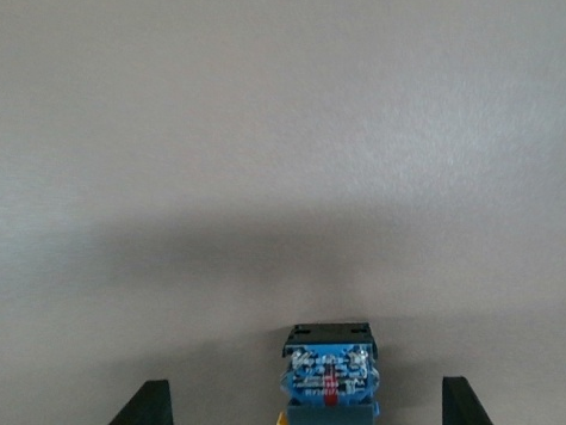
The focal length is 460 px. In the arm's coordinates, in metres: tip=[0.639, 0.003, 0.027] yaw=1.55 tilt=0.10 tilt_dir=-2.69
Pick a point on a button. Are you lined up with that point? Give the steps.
Button: pixel (330, 394)
Spot straight below the gripper: (308, 379)
Error right in the picture: about 0.008 m
Error up in the picture: about -0.006 m
Picture right, in the arm's axes = (cos(yaw), sin(yaw)) = (cos(1.55), sin(1.55)) = (0.021, 1.000)
Picture up, in the arm's axes = (-sin(yaw), cos(yaw)) = (-1.000, 0.021)
Move = error right * picture right + error up * picture up = 0.008 * (0.021, 1.000) + (-0.006) * (-1.000, 0.021) = (0.006, 0.008) m
Goal = tip + move = (0.639, 0.003) + (0.006, 0.008) = (0.645, 0.011) m
Length of the move = sqrt(0.006^2 + 0.008^2) = 0.010 m
Lined up (within 0.02 m)? 0.010 < 0.02, so yes
